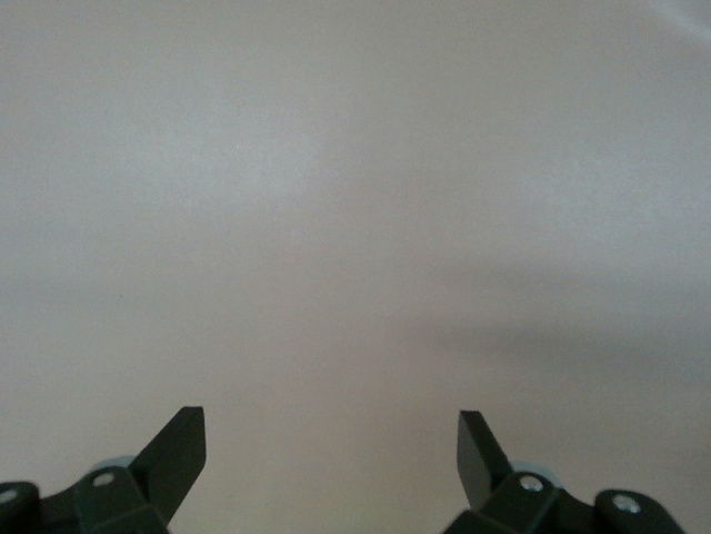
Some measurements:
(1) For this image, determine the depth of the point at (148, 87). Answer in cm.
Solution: Estimated at 57.1 centimetres.
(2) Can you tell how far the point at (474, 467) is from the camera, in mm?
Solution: Somewhere near 128 millimetres.
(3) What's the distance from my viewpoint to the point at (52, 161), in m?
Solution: It's 0.587 metres away.
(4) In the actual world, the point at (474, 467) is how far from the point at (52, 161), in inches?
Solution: Close to 26.8 inches.
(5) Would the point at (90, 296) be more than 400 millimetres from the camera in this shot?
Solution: Yep
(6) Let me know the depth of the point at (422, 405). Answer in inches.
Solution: About 24.2 inches from the camera.
